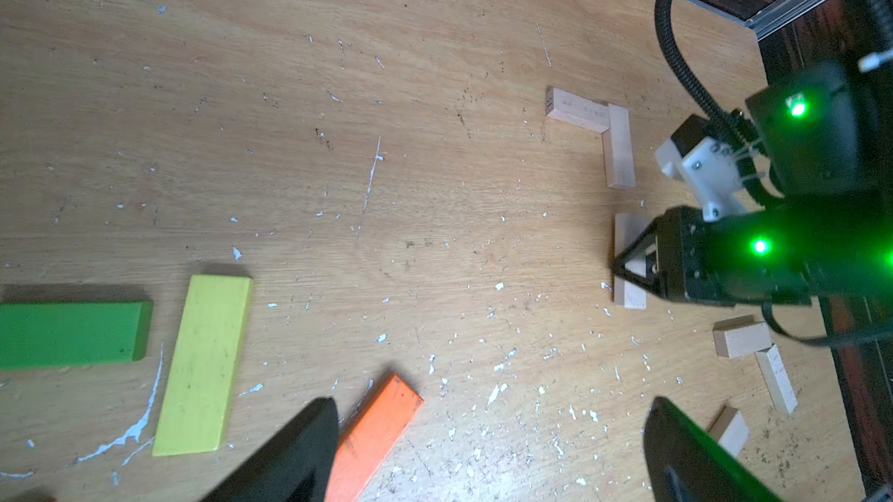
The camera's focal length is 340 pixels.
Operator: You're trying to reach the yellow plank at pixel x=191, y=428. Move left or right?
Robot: left
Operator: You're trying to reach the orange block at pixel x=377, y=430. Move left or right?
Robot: left
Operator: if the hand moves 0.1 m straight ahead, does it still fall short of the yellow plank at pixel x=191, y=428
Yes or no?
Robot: no
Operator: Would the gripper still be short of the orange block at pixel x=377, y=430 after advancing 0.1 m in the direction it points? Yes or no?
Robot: no
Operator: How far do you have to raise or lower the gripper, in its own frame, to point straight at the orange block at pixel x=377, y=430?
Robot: 0.124 m down
